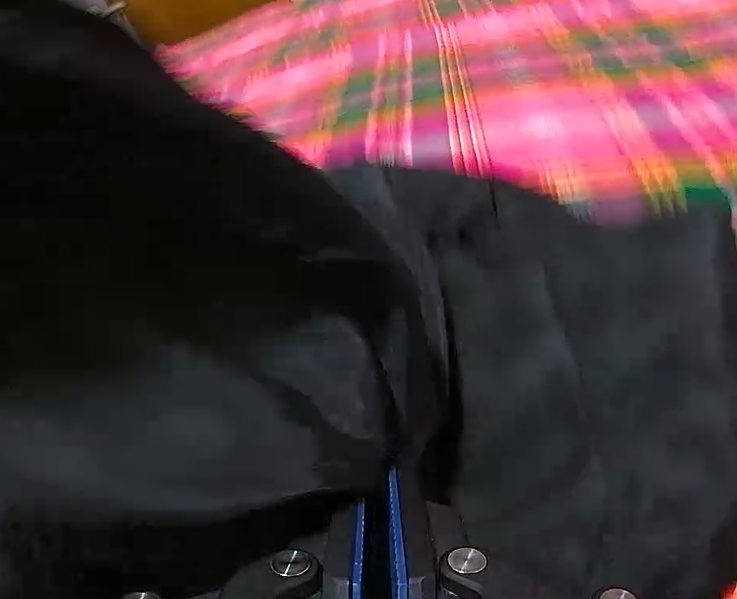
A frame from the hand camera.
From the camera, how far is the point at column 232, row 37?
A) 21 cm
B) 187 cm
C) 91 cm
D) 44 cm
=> C)
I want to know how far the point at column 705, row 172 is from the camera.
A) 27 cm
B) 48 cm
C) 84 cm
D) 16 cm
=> A)
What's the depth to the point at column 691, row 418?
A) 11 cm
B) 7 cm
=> A)
